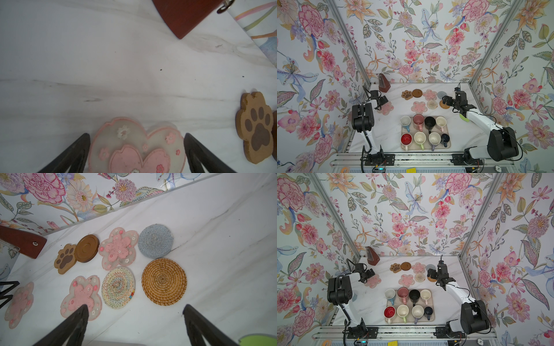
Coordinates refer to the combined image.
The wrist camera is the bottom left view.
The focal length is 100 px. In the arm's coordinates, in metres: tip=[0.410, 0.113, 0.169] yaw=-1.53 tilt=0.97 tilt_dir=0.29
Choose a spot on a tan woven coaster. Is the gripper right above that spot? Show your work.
Tan woven coaster: pixel (164, 281)
Where the gripper would land: (156, 307)
Error right in the image ≈ 0.025 m
Error up in the image ≈ 0.053 m
Image right, in the arm's axes = (cos(yaw), sin(yaw)) = (cos(-1.53), sin(-1.53)) = (0.041, -0.999)
Image up, in the arm's axes = (-sin(yaw), cos(yaw)) = (0.999, 0.041)
Move = error right × image right + error up × image up = 0.025 × (0.041, -0.999) + 0.053 × (0.999, 0.041) = (0.054, -0.023) m
Goal = tip + move = (0.410, 0.113) + (0.054, -0.023) = (0.464, 0.090) m
Length of the move = √(0.054² + (-0.023)²) = 0.059 m
Lined up (within 0.02 m)? 0.059 ≥ 0.02, so no
